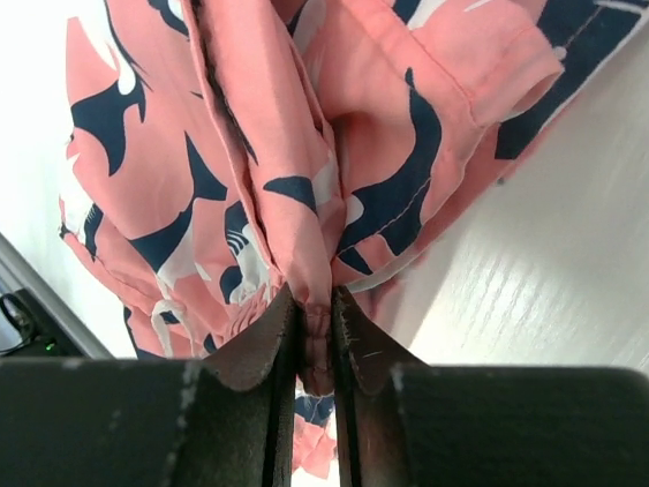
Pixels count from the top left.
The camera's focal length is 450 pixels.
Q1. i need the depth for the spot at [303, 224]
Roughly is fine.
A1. 13cm.

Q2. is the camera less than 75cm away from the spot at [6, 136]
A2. Yes.

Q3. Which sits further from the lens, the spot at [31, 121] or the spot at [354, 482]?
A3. The spot at [31, 121].

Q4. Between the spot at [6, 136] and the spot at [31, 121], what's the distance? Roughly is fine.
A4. 7cm.

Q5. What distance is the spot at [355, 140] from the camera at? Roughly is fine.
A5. 16cm.

